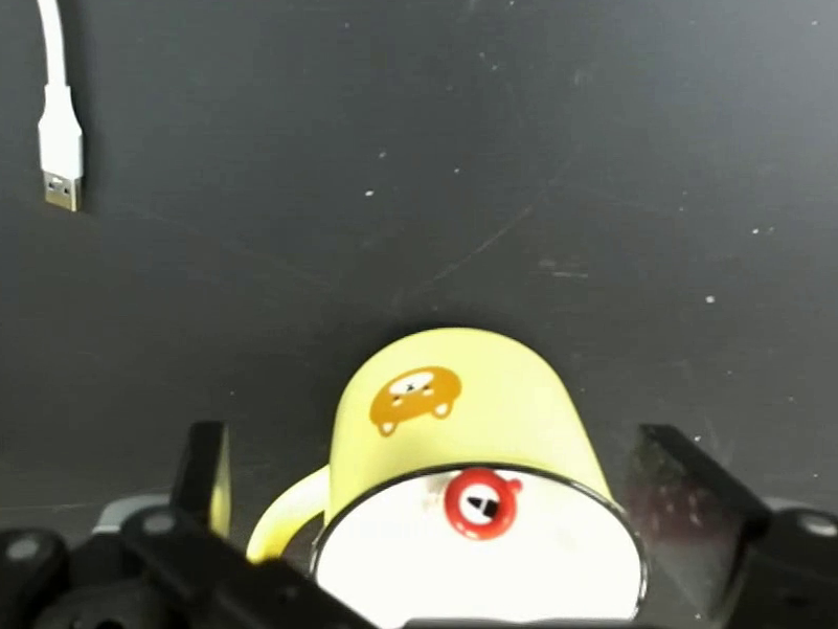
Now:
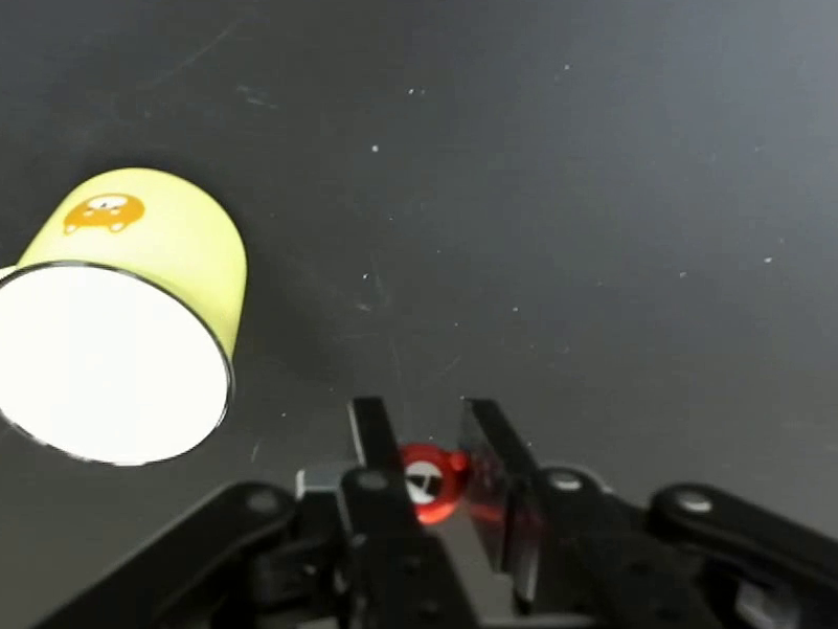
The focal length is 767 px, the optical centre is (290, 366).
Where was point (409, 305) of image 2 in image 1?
[748, 434]
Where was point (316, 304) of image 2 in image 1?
hidden
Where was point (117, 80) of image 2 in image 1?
[394, 262]
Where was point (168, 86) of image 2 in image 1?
[451, 256]
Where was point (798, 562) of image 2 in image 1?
on the gripper
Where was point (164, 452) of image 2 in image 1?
out of view
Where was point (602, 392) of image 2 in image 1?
out of view
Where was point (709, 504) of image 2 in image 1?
on the gripper
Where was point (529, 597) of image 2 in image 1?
on the gripper
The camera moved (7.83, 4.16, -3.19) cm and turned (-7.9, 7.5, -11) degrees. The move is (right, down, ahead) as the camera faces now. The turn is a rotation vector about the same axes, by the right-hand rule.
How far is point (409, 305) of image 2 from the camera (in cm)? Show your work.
Same point in image 1: (748, 434)
Lens distortion: small
With the camera's turn undone = (748, 434) rotated by (7.9, -7.5, 11) degrees = (608, 398)
Disparity in x = 608 − 409 = 199 px
Pixels from centre = 608 − 290 = 318 px
Depth = (focal length × move right − pixels from centre × move ahead) ÷ disparity = (767 × 7.83 − 318 × (-3.19)) ÷ 199 = (6005.61 − (-1014.42)) ÷ 199 = 7020.03 ÷ 199 = 35.3 cm
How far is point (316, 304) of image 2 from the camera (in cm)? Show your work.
Same point in image 1: hidden, so can't triangulate
Estimated depth ≈ 35.8 cm
